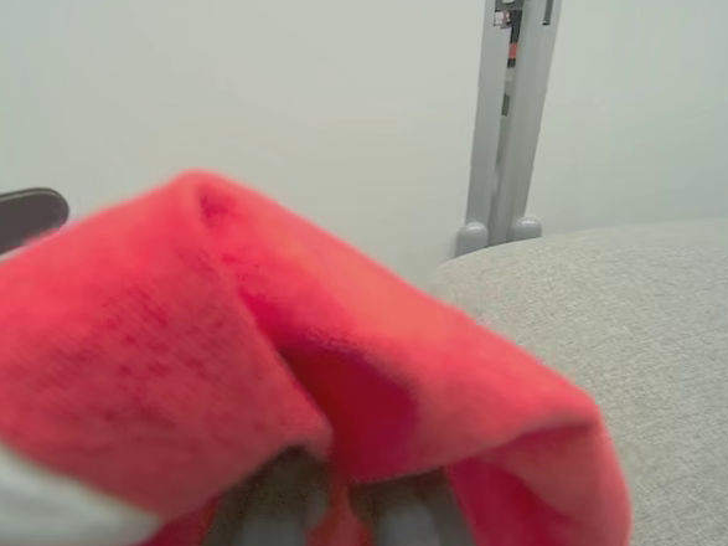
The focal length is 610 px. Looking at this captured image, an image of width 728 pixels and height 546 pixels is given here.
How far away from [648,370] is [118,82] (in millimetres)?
561

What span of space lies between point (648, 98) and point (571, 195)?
0.449 feet

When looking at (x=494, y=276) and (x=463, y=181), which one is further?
(x=463, y=181)

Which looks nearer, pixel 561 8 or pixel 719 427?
pixel 719 427

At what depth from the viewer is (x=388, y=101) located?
69.1 cm

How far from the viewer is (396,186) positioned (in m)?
0.74

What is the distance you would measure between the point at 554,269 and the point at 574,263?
17 millimetres

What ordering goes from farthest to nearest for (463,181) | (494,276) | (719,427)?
(463,181) > (494,276) > (719,427)

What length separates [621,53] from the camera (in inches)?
27.94

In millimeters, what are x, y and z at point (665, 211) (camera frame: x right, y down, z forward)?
(389, -79, 821)

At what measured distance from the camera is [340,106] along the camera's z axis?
0.68 m

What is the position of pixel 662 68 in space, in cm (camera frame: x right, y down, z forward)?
(33.9, -23.2, 72.5)

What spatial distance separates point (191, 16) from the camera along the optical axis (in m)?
0.61

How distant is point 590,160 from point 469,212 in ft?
0.52

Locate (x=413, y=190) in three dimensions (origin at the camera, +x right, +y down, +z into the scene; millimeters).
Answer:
(59, -99, 748)

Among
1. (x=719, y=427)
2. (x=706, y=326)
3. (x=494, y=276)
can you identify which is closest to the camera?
(x=719, y=427)

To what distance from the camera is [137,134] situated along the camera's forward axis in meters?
0.66

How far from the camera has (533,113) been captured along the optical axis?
2.388ft

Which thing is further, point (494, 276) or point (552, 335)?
point (494, 276)

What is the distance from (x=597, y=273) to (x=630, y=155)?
405 mm

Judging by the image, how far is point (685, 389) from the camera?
32.5 centimetres

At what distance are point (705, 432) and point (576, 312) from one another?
112 millimetres

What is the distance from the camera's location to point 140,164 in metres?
0.67
